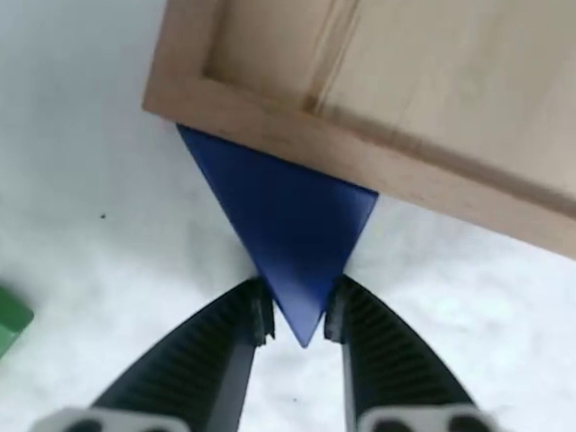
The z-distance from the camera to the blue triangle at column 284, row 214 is 9.5 centimeters.
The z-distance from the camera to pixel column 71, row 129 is 8.9 centimeters.
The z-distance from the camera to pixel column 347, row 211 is 9.5 centimeters.
